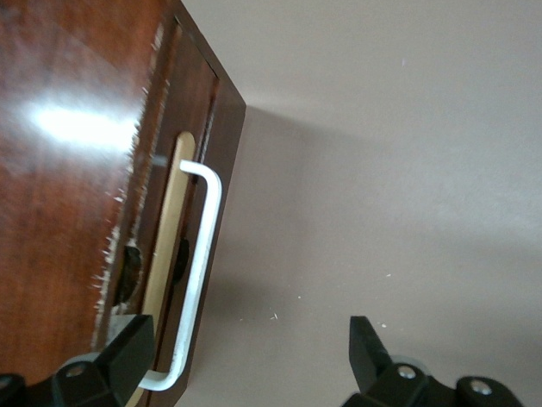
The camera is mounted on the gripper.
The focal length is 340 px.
<question>How far is point x=132, y=169 from where the picture was taken? Measure in centimetres.</question>
<answer>The range from the camera to point x=132, y=169 is 18.8 cm.</answer>
<question>Point x=40, y=162 or point x=510, y=34, which one's closer?</question>
<answer>The nearer to the camera, of point x=510, y=34 and point x=40, y=162, is point x=40, y=162.</answer>
<question>i need the depth for point x=121, y=235
Measure in centimetres.</question>
<answer>The distance between the lens and point x=121, y=235 is 19.1 cm.</answer>
